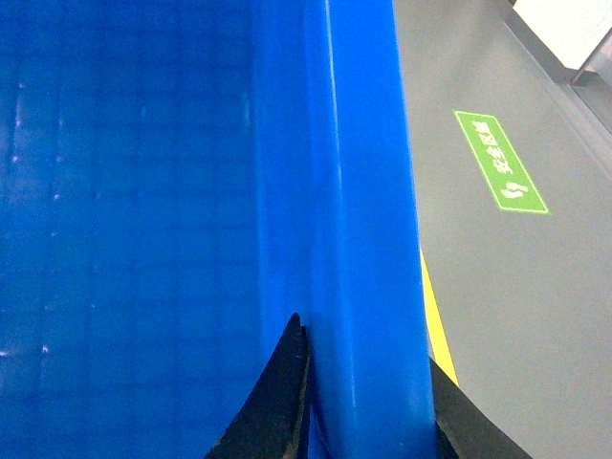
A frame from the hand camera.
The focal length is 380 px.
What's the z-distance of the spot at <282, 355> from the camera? 7.5 cm
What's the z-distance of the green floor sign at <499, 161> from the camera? 173.8 cm
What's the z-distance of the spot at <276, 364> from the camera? 7.3 cm
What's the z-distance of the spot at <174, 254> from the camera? 21.1 cm
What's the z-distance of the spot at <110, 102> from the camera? 22.3 cm
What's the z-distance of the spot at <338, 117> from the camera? 7.0 cm
